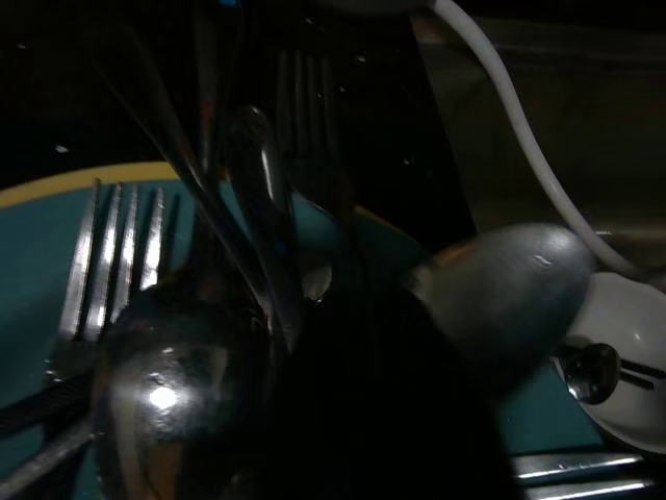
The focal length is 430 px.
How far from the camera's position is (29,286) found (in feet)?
0.39

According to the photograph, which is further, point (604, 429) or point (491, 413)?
point (604, 429)

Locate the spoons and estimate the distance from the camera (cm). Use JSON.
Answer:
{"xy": [172, 376], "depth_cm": 8.9}

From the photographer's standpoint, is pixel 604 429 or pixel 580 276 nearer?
pixel 580 276

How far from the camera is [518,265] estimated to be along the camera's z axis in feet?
0.34

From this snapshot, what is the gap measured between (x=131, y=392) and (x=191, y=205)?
6.3 centimetres

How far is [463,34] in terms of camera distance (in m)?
0.26

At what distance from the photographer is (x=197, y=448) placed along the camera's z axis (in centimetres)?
8.7

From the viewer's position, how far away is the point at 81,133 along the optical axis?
0.16 m

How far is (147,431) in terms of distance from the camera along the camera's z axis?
0.287 ft

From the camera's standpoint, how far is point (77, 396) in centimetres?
10.4

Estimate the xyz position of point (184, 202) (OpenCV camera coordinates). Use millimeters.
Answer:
(-48, -14, 135)

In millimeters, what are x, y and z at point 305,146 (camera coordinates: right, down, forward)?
(-11, -36, 152)

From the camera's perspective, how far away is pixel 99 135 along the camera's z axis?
0.16m

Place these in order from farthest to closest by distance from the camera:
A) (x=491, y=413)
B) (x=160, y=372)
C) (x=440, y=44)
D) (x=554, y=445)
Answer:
(x=440, y=44), (x=554, y=445), (x=160, y=372), (x=491, y=413)

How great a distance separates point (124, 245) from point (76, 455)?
2.24 inches

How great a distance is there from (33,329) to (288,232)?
74mm

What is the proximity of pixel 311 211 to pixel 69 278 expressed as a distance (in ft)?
0.24
